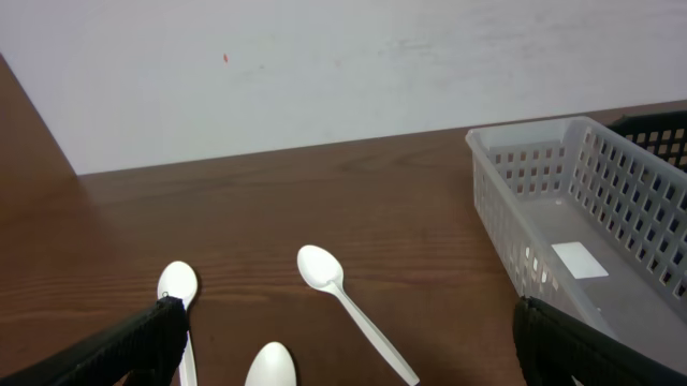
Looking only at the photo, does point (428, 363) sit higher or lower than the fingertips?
In the photo, point (428, 363) appears lower than the fingertips.
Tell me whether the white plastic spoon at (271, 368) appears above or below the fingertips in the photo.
In the photo, the white plastic spoon at (271, 368) is below the fingertips.
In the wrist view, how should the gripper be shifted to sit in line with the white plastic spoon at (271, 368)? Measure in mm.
Adjust 54 millimeters to the left and 156 millimeters down.
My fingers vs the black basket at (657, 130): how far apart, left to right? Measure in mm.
For the black basket: 312 millimeters to the right.
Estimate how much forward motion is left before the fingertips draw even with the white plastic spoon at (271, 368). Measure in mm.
102 millimeters.
